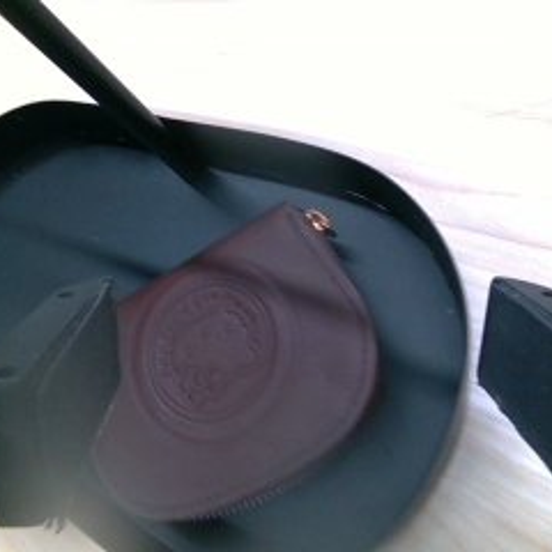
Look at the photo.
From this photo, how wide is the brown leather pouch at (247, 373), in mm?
106 millimetres
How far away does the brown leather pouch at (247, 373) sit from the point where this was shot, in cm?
16.0 centimetres
